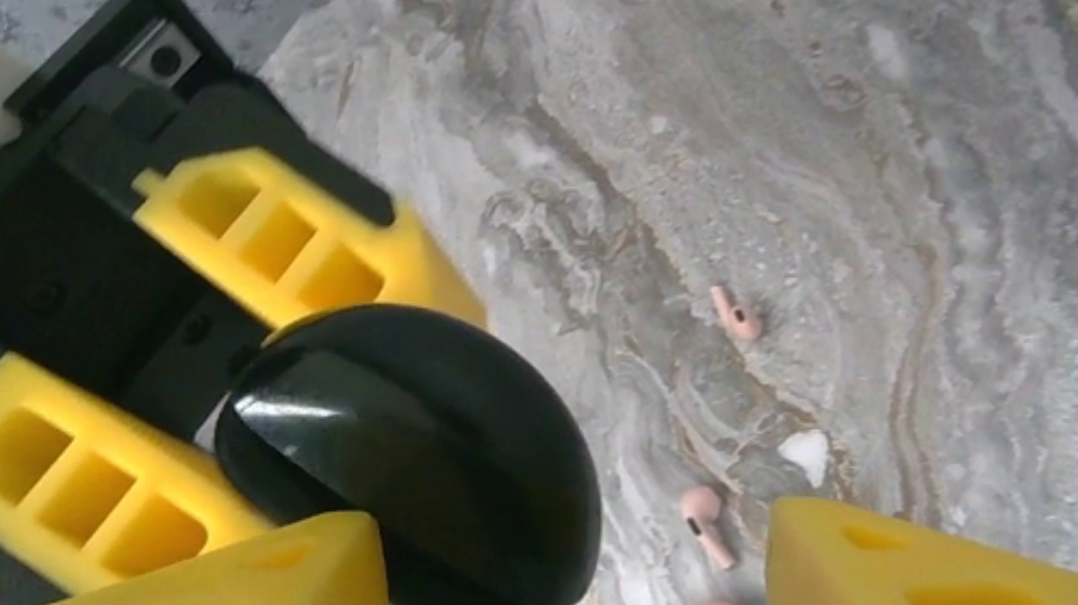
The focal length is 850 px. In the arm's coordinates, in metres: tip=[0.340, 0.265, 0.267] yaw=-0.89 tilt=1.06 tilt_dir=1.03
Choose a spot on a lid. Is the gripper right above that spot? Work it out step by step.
Lid: pixel (421, 460)
Going straight down, the gripper lands at: (574, 542)
Error right in the image ≈ -0.012 m
Error up in the image ≈ 0.008 m
Image right, in the arm's axes = (cos(yaw), sin(yaw)) = (cos(-0.89), sin(-0.89)) = (0.629, -0.777)
Image up, in the arm's axes = (-sin(yaw), cos(yaw)) = (0.777, 0.629)
Move = error right × image right + error up × image up = -0.012 × (0.629, -0.777) + 0.008 × (0.777, 0.629) = (-0.001, 0.014) m
Target = tip + move = (0.340, 0.265) + (-0.001, 0.014) = (0.339, 0.279) m
Distance to move = √((-0.001)² + 0.014²) = 0.014 m
Lined up (within 0.02 m)? 0.014 < 0.02, so yes
